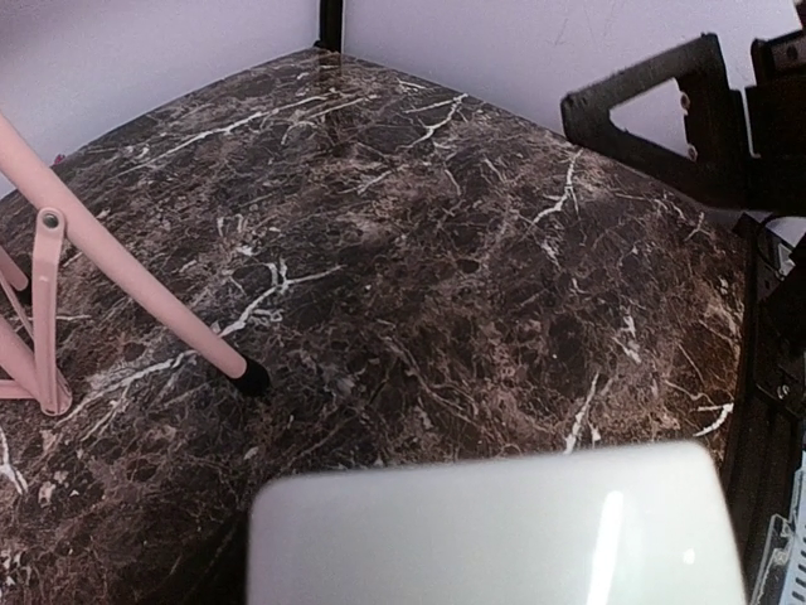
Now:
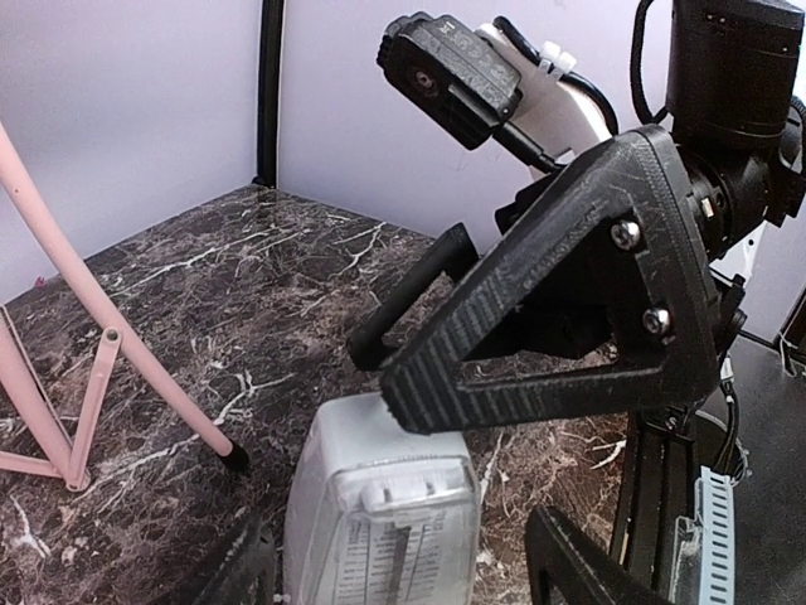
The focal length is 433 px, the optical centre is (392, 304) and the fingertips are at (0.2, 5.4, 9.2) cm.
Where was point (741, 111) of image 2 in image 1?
out of view
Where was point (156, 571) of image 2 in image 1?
[141, 523]
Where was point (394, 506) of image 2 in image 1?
out of view
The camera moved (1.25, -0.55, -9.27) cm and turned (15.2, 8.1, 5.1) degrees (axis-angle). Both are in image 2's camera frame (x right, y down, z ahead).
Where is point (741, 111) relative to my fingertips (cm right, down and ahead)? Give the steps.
Same point in image 1: out of view, so can't triangulate
Estimated depth: about 11.1 cm
Right of the camera: about 12.8 cm
Down from the camera: about -7.0 cm
From the fingertips = (right, down, depth) - fingertips = (12.8, -7.0, 11.1) - (0.2, 5.4, 9.2) = (12.6, -12.4, 1.9) cm
Between the fingers? no
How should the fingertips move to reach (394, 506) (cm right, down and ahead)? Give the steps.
Same point in image 1: out of view, so can't triangulate
Estimated depth: about 9.0 cm
Right of the camera: about 0.1 cm
Down from the camera: about 4.5 cm
From the fingertips = (right, down, depth) - fingertips = (0.1, 4.5, 9.0) - (0.2, 5.4, 9.2) = (-0.1, -0.9, -0.2) cm
Between the fingers? yes
